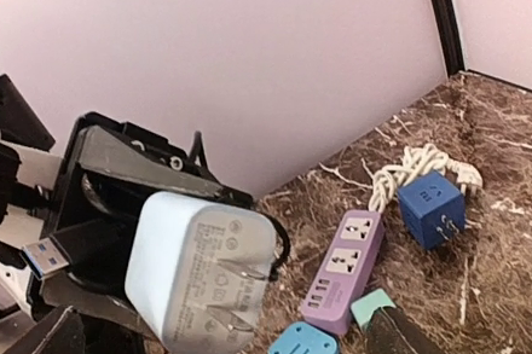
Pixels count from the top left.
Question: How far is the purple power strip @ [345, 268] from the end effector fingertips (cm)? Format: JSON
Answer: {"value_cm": 37.4}

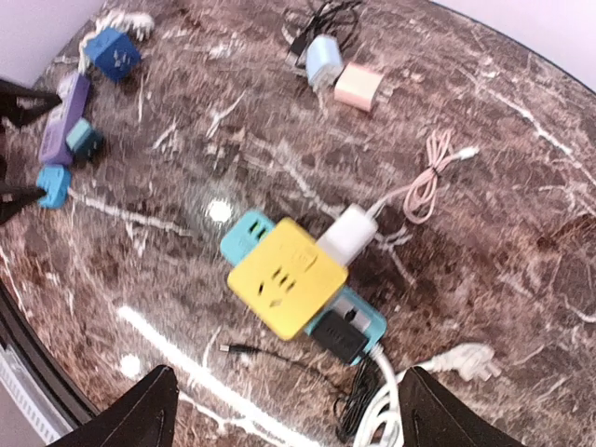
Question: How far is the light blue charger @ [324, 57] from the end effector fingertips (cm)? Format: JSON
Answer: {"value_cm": 31.6}

